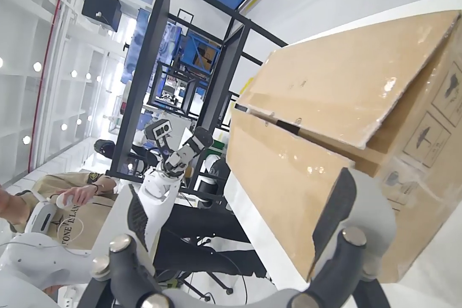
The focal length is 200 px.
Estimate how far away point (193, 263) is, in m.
0.92
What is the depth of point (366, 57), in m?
0.18
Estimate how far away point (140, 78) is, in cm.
76.0
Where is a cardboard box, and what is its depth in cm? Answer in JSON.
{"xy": [407, 102], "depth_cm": 14.1}
